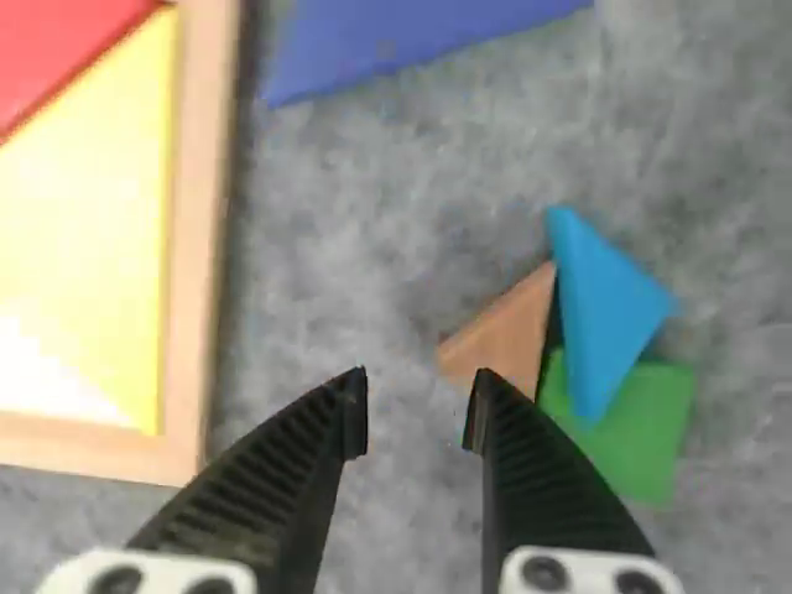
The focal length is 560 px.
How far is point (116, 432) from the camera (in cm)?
14.0
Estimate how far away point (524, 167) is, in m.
0.12
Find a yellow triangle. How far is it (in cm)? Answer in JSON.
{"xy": [87, 167], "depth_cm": 11.1}
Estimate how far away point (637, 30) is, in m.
0.11
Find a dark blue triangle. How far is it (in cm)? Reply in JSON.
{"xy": [337, 43], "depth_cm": 10.2}
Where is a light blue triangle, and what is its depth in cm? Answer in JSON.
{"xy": [614, 306], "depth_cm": 12.2}
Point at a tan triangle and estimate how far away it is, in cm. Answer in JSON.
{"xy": [501, 340], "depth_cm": 12.7}
